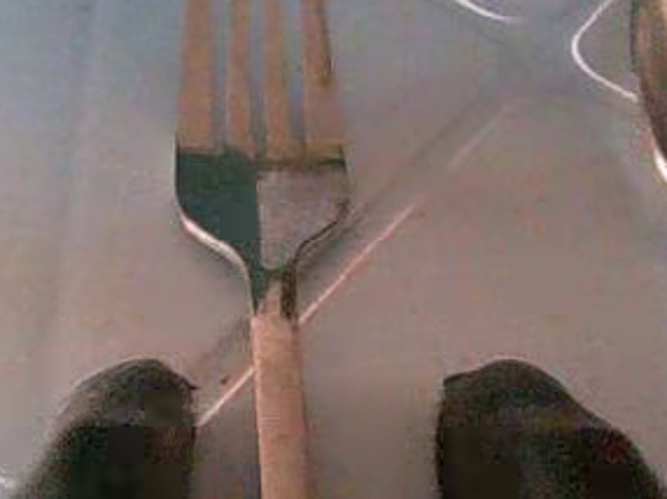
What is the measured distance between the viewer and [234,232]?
4.68 inches

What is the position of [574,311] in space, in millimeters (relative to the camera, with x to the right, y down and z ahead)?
(29, 8, 117)

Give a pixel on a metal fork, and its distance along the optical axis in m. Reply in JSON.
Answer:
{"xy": [269, 190], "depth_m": 0.125}

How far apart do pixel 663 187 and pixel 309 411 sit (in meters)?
0.061

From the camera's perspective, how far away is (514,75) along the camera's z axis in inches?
5.77

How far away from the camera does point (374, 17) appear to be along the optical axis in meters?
0.153

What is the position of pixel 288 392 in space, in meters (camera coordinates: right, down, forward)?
(-0.005, 0.016, 0.104)

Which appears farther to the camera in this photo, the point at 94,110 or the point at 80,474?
the point at 94,110

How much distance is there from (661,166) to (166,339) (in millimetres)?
72

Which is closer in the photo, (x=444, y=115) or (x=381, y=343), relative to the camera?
(x=381, y=343)

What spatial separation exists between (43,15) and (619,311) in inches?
3.83

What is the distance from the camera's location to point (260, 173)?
126mm

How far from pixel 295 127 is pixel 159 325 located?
0.125 feet

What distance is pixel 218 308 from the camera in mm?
112

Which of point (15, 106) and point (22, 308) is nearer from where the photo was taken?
point (22, 308)

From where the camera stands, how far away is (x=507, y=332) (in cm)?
11.4

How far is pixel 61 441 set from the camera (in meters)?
0.086

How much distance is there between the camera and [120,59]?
0.466ft
